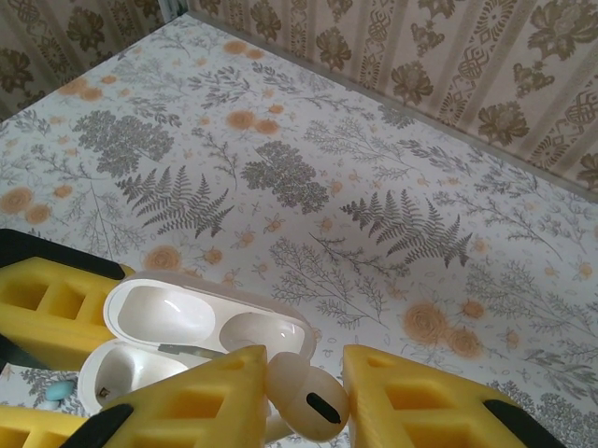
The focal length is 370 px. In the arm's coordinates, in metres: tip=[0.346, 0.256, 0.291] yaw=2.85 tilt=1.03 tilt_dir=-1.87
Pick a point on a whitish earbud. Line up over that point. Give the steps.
Whitish earbud: pixel (308, 397)
Going straight down, the gripper lands at: (306, 362)
Error right in the image ~ -0.001 m
Error up in the image ~ -0.009 m
Image right, in the arm's axes = (cos(yaw), sin(yaw)) = (cos(2.85), sin(2.85)) = (-0.958, 0.287)
Image up, in the arm's axes = (-sin(yaw), cos(yaw)) = (-0.287, -0.958)
Move = error right * image right + error up * image up = -0.001 * (-0.958, 0.287) + (-0.009) * (-0.287, -0.958) = (0.004, 0.008) m
New position = tip + move = (0.346, 0.256) + (0.004, 0.008) = (0.350, 0.264) m
Distance to move = sqrt(0.004**2 + 0.008**2) = 0.009 m
Lined up to begin with (within 0.02 m)? 0.009 < 0.02, so yes
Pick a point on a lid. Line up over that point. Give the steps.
Lid: pixel (156, 310)
Going straight down, the gripper lands at: (306, 362)
Error right in the image ~ -0.041 m
Error up in the image ~ 0.014 m
Image right, in the arm's axes = (cos(yaw), sin(yaw)) = (cos(2.85), sin(2.85)) = (-0.958, 0.287)
Image up, in the arm's axes = (-sin(yaw), cos(yaw)) = (-0.287, -0.958)
Move = error right * image right + error up * image up = -0.041 * (-0.958, 0.287) + 0.014 * (-0.287, -0.958) = (0.035, -0.025) m
New position = tip + move = (0.346, 0.256) + (0.035, -0.025) = (0.381, 0.231) m
Distance to move = sqrt(0.035**2 + (-0.025)**2) = 0.043 m
Lined up to begin with (within 0.02 m)? 0.043 >= 0.02, so no
